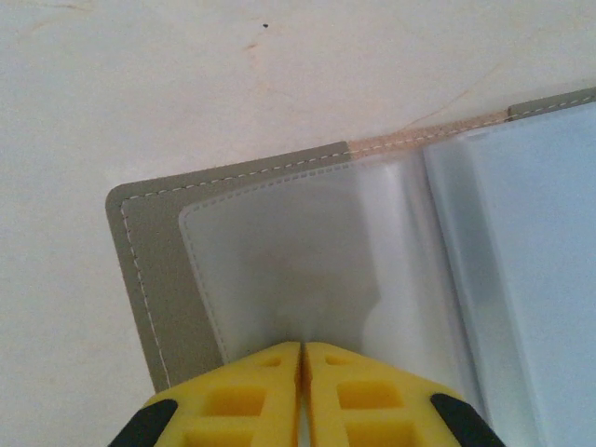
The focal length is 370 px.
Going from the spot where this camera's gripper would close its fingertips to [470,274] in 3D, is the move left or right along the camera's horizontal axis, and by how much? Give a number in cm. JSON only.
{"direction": "right", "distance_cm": 4.1}

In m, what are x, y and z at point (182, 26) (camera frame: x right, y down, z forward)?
(-0.032, -0.053, 0.098)

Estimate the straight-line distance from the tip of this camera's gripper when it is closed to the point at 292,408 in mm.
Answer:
32

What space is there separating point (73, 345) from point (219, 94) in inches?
3.03

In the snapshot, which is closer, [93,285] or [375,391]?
[375,391]

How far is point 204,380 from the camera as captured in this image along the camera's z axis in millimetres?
70

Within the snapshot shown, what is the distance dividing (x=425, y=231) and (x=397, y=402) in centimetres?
4.3

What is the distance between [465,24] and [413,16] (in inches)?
0.56

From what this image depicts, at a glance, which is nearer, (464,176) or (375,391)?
(375,391)

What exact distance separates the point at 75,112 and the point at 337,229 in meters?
0.077

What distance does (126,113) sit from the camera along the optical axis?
0.098 metres

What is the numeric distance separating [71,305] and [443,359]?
9.8 centimetres

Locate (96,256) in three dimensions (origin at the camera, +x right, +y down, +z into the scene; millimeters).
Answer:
(-54, 9, 97)

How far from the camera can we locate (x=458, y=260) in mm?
91

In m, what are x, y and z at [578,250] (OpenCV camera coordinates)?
(0.069, 0.007, 0.089)

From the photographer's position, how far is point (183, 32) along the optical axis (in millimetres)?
98

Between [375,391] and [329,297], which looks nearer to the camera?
[375,391]

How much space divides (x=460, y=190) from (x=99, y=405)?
0.108m

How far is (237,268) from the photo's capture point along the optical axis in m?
0.091

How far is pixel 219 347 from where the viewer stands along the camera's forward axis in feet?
0.299

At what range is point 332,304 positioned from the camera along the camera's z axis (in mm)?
92

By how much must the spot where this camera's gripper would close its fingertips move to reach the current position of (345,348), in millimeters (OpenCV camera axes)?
(10, -3, -1)

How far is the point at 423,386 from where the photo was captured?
0.066m

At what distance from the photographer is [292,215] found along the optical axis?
92 millimetres
